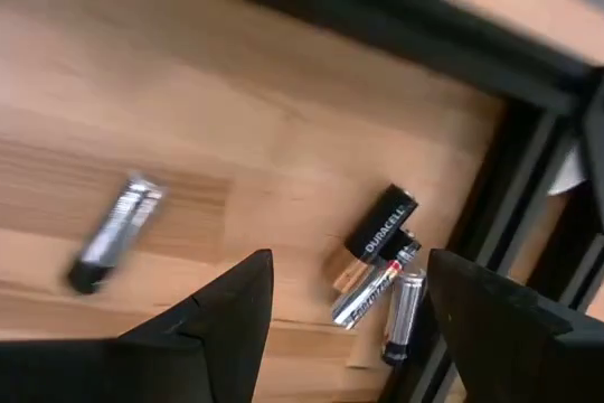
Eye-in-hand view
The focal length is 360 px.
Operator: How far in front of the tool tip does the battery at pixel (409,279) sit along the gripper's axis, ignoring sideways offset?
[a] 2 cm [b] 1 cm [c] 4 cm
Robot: [c]
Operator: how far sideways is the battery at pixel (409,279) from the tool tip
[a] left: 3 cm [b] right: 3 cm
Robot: [b]
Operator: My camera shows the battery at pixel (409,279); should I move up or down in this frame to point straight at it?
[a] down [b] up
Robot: [a]
